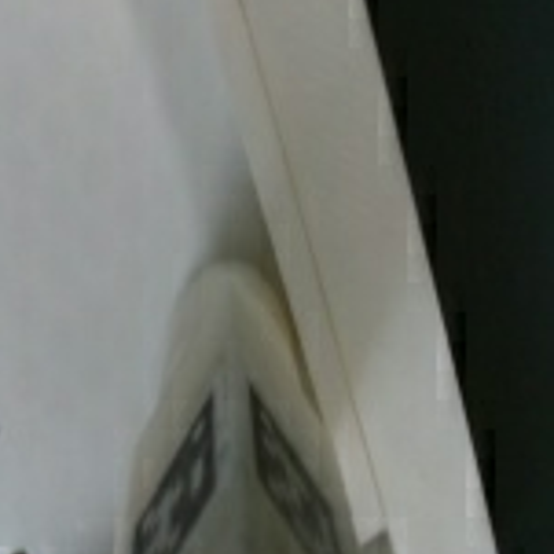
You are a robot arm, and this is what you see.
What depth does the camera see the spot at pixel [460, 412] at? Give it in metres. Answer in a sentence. The distance between the lens and the spot at pixel [460, 412] is 0.125 m.
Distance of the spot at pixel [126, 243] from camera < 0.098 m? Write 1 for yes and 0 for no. 0
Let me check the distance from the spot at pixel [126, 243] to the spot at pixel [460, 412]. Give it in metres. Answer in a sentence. The spot at pixel [126, 243] and the spot at pixel [460, 412] sit about 0.080 m from each other.
